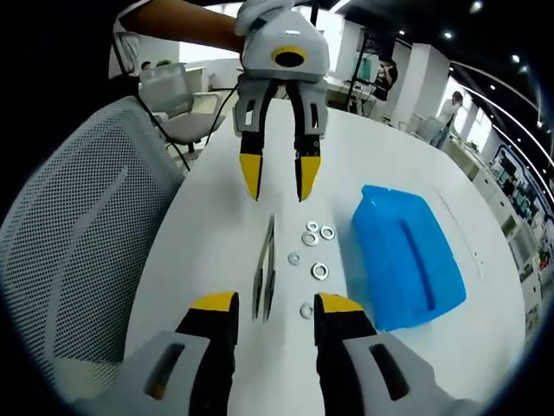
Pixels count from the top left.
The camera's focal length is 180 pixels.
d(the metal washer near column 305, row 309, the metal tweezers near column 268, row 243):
80 millimeters
